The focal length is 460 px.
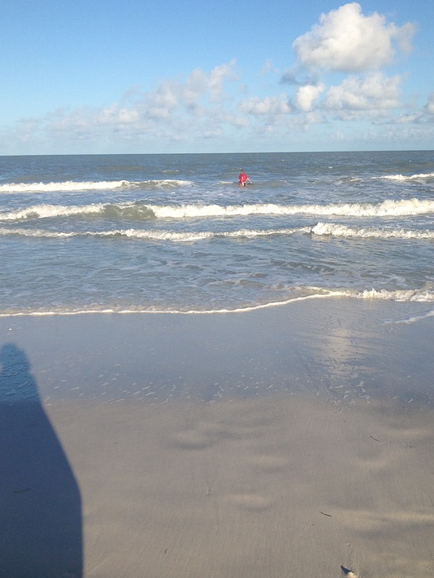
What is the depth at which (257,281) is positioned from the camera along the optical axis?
8.45m

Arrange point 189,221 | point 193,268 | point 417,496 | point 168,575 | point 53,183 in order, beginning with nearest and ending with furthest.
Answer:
point 168,575 → point 417,496 → point 193,268 → point 189,221 → point 53,183

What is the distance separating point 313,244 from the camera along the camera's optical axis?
12.0 meters

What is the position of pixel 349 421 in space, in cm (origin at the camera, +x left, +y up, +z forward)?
(-113, -112, 392)

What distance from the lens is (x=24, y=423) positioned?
3933 mm

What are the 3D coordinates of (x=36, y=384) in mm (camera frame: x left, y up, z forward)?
(1827, -962, 4638)

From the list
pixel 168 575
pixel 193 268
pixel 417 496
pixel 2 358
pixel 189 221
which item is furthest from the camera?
pixel 189 221

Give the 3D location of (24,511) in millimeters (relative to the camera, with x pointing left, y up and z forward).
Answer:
(1228, -1419, 2894)

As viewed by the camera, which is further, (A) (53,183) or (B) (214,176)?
(B) (214,176)

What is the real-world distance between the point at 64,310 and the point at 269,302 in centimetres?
311

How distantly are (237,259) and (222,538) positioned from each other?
7887 mm

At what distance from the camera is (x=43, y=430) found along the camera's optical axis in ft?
12.6

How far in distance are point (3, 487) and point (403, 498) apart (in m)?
2.69

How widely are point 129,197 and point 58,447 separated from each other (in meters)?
21.9

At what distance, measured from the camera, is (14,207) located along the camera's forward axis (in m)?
19.9

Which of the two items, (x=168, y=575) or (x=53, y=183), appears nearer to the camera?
(x=168, y=575)

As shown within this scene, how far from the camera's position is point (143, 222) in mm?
17088

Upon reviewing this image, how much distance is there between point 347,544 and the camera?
2616 mm

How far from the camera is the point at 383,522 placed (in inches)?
110

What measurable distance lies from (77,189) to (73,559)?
29205 mm

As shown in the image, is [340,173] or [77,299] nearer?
[77,299]

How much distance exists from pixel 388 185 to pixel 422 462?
2747cm

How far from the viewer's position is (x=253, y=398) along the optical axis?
431cm
